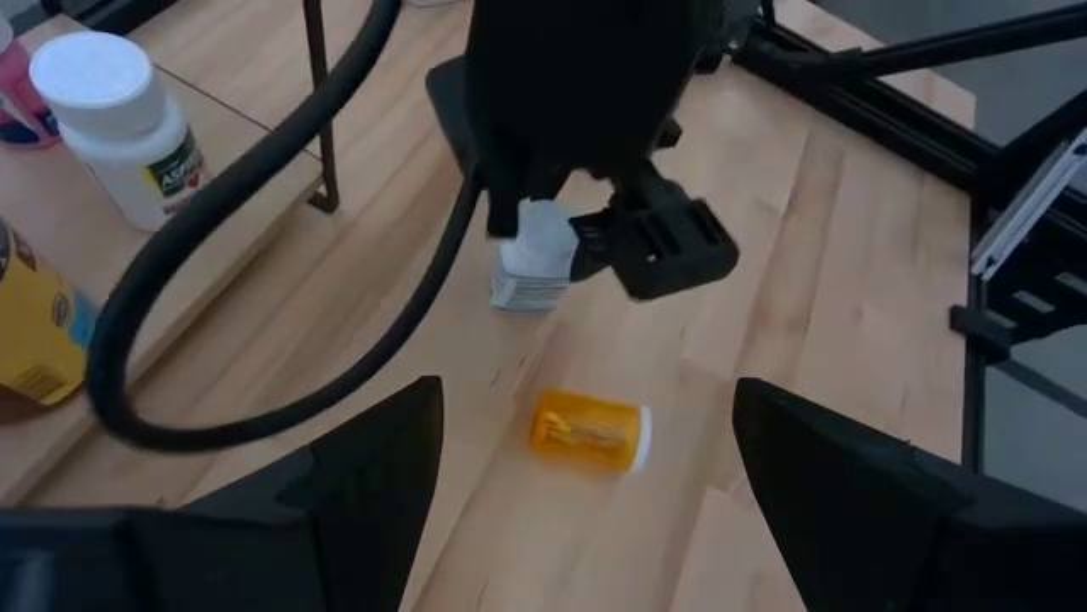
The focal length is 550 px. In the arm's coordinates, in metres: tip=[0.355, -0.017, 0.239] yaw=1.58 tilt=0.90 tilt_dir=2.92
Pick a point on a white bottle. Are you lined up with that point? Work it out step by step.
White bottle: at (126, 133)
Spot straight below the gripper: (450, 551)
Gap right in the picture ≈ -0.174 m
Gap up in the picture ≈ 0.153 m
Picture right, in the arm's axes = (cos(yaw), sin(yaw)) = (cos(1.58), sin(1.58)) = (-0.009, 1.000)
Picture up, in the arm's axes = (-sin(yaw), cos(yaw)) = (-1.000, -0.009)
Move = gap right · picture right + gap up · picture up = -0.174 · (-0.009, 1.000) + 0.153 · (-1.000, -0.009) = (-0.151, -0.175) m
Goal = tip + move = (0.355, -0.017) + (-0.151, -0.175) = (0.204, -0.192) m
Length of the move = √((-0.151)² + (-0.175)²) = 0.231 m
Lined up (within 0.02 m)? 0.231 ≥ 0.02, so no
